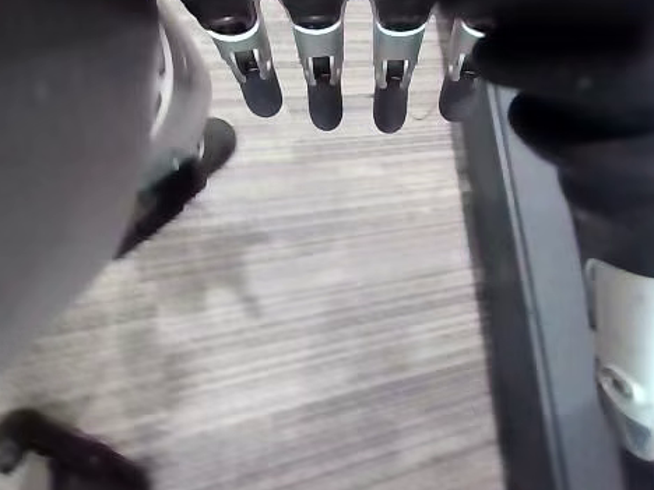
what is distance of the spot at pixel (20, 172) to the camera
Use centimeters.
12.2
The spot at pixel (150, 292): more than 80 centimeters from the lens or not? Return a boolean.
False
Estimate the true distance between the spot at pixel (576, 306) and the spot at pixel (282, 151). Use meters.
0.460
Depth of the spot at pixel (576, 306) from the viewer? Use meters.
0.538
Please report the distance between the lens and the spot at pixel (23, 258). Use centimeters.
13.4
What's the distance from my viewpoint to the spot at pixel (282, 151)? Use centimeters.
62.8
